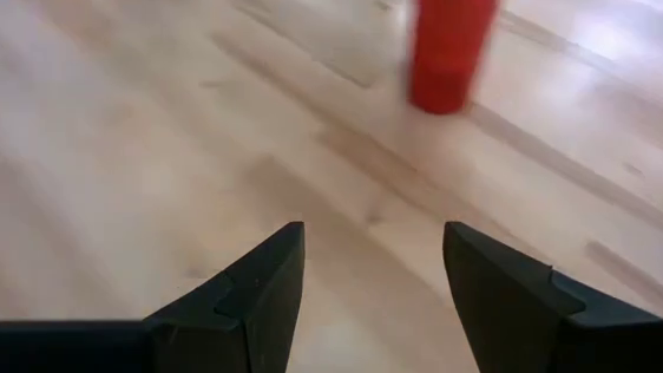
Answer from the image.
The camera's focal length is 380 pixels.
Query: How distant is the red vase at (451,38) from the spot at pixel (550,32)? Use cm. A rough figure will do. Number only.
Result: 14
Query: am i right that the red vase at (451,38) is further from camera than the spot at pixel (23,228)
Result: no
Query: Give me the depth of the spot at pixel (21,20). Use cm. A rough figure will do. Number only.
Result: 40
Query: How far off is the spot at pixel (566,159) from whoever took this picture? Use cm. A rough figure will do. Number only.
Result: 26
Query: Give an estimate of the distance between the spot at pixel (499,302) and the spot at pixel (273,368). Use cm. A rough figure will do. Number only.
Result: 5
